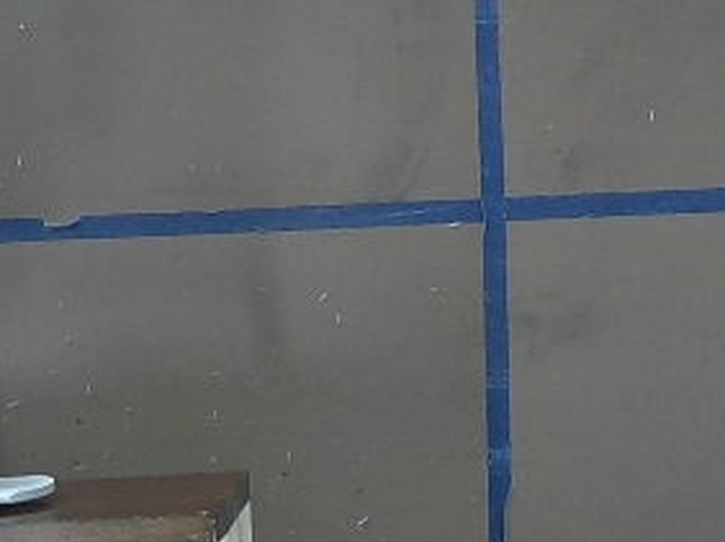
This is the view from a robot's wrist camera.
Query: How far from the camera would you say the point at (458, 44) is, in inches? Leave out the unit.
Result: 19.7
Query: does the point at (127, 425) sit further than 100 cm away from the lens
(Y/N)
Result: N.
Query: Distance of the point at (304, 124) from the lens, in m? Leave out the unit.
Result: 0.501
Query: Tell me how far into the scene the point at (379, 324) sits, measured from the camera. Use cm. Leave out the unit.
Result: 50.2
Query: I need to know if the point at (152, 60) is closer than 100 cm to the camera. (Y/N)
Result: Y.
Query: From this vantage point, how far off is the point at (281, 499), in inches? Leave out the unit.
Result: 19.8
